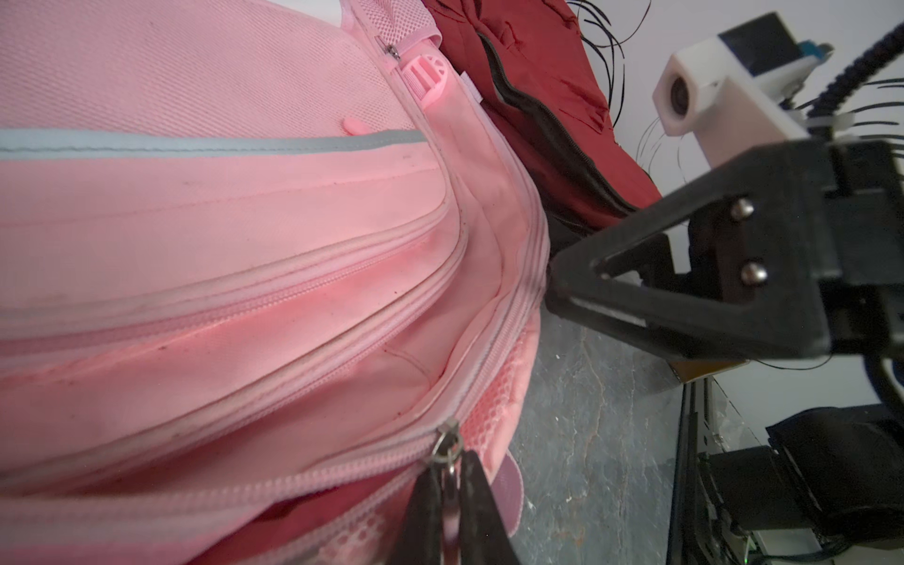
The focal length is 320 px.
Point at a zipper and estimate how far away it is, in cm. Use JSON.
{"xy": [591, 181], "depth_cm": 24.7}
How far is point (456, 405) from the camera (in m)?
0.102
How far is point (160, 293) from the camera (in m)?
0.081
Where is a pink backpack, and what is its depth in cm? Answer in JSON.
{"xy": [274, 244], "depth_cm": 10.1}
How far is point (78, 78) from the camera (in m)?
0.093
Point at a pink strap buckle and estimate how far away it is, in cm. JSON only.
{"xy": [425, 73], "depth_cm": 21.6}
